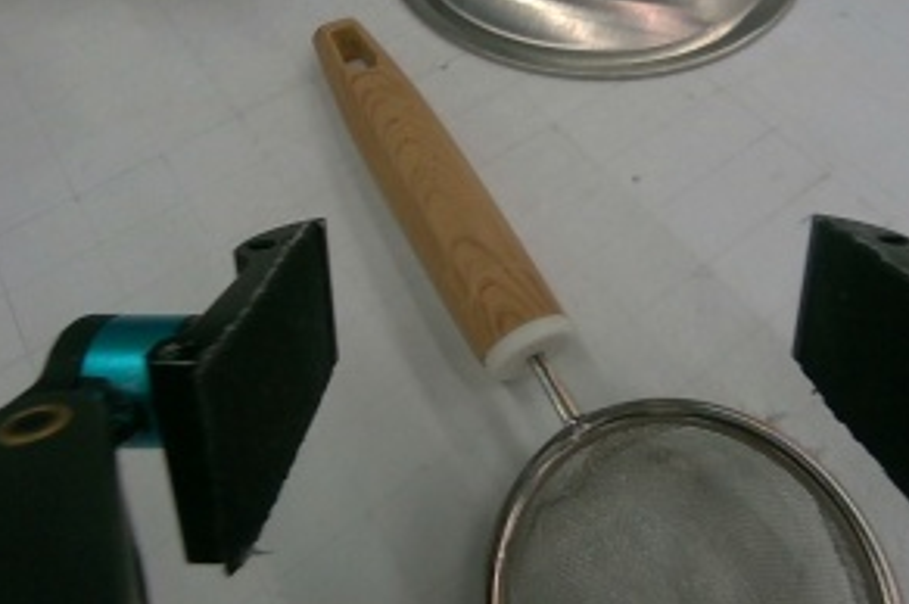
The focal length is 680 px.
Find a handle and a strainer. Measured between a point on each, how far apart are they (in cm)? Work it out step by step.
Handle: pixel (487, 281), depth ~ 14.1 cm
Strainer: pixel (670, 509), depth ~ 13.2 cm
Offset in the image plane ~ 5.7 cm
Depth offset = 14.1 - 13.2 = 0.9 cm
Straight-line distance = sqrt(offset in the image plane**2 + depth offset**2) = sqrt(5.7**2 + 0.9**2) = 5.8 cm
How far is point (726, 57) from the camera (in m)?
0.206
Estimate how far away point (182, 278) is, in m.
0.168
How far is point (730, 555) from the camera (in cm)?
13.1
